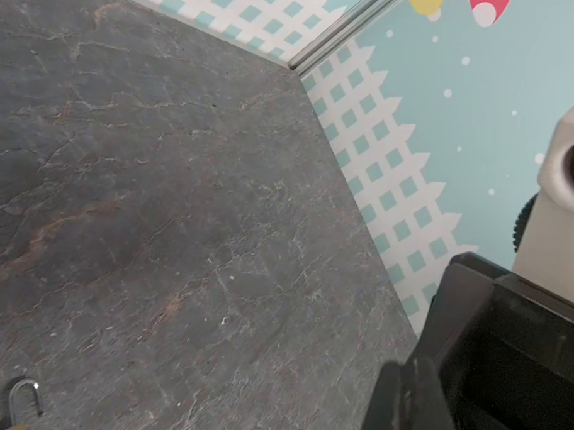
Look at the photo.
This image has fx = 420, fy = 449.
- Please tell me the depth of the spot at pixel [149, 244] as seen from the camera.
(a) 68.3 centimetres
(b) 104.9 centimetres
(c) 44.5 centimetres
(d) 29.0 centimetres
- c
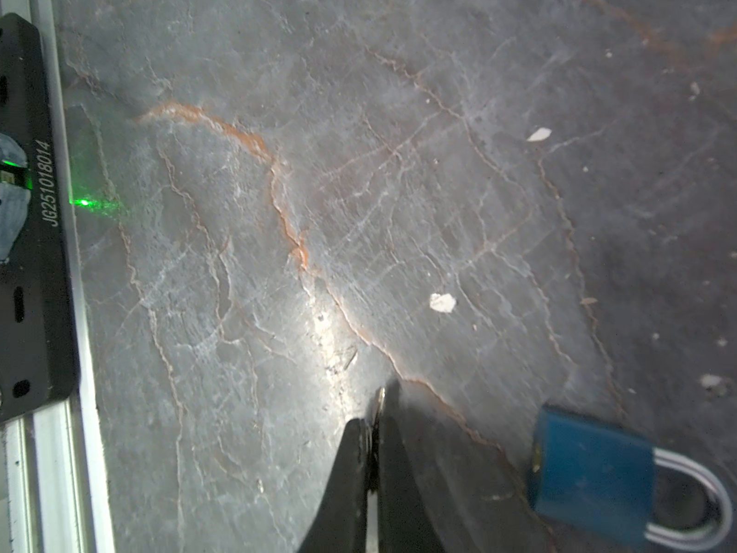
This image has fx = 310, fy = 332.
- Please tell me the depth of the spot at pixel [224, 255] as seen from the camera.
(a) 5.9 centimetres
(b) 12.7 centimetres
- b
